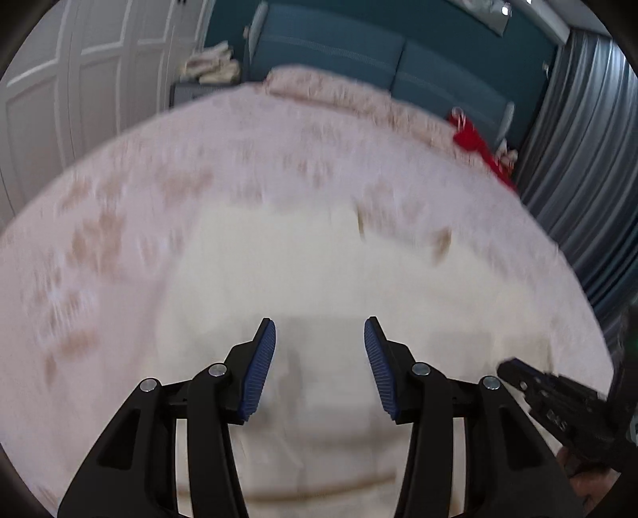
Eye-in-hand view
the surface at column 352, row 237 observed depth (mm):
348
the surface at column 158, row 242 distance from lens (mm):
241
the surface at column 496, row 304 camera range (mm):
341
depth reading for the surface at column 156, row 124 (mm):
471
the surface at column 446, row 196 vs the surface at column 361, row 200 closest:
surface at column 361, row 200
